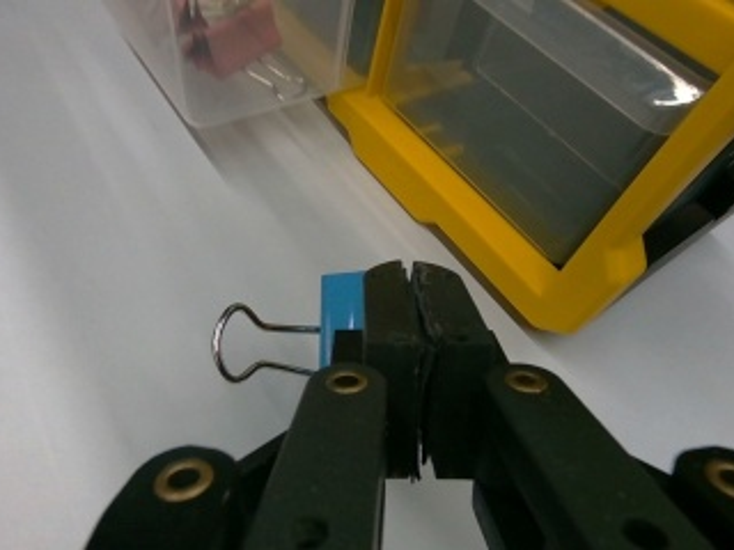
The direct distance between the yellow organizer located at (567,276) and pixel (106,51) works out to 248 mm.
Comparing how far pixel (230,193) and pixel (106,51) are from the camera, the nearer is pixel (230,193).
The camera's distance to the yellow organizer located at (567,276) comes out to 165 mm.
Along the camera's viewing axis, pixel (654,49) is 123 mm out.
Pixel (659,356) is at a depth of 201 mm.
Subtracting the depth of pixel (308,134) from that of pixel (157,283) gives -66 mm.
